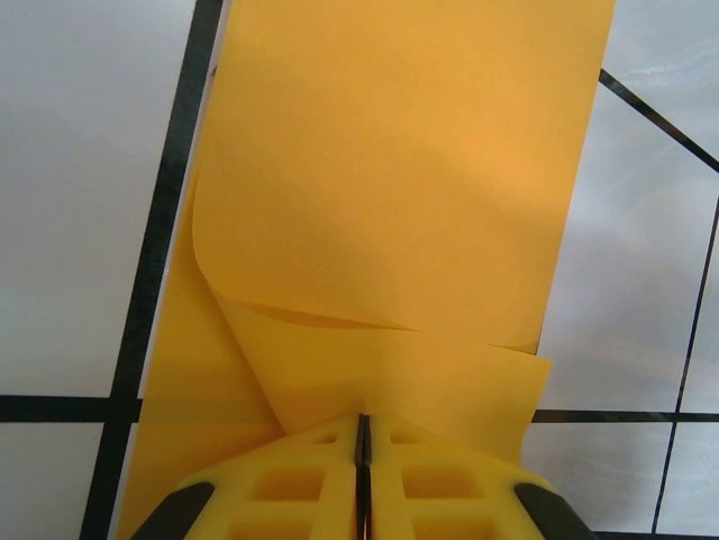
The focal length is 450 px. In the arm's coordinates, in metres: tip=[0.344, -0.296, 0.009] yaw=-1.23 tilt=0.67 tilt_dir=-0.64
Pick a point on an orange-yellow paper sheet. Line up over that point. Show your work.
Orange-yellow paper sheet: at (388, 158)
Where the gripper would land: (359, 431)
Error right in the image: about 0.006 m
Error up in the image: about 0.057 m
Image right, in the arm's axes = (cos(yaw), sin(yaw)) = (cos(-1.23), sin(-1.23)) = (0.334, -0.942)
Image up, in the arm's axes = (-sin(yaw), cos(yaw)) = (0.942, 0.334)
Move = error right * image right + error up * image up = 0.006 * (0.334, -0.942) + 0.057 * (0.942, 0.334) = (0.056, 0.013) m
Target = tip + move = (0.344, -0.296) + (0.056, 0.013) = (0.400, -0.283) m
Length of the move = sqrt(0.056^2 + 0.013^2) = 0.057 m
Lined up already (within 0.02 m)? 0.057 >= 0.02, so no
